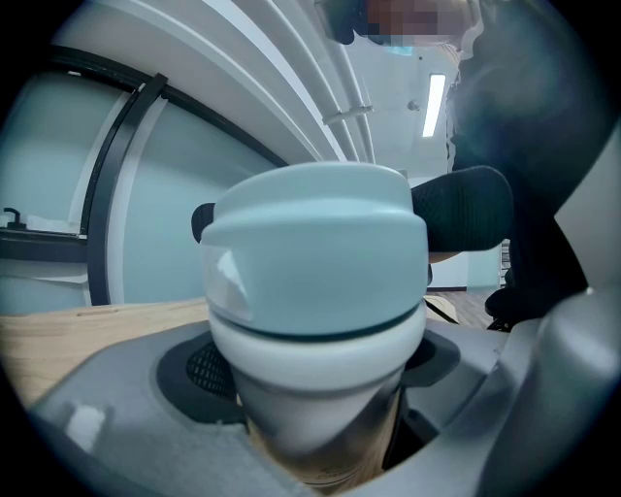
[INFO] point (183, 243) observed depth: 63 centimetres.
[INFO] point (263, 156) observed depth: 114 centimetres.
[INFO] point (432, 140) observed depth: 216 centimetres.
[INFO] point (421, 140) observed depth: 221 centimetres.
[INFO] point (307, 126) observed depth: 108 centimetres.
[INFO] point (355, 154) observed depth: 149 centimetres.
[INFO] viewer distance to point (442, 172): 235 centimetres.
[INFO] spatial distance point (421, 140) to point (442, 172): 83 centimetres.
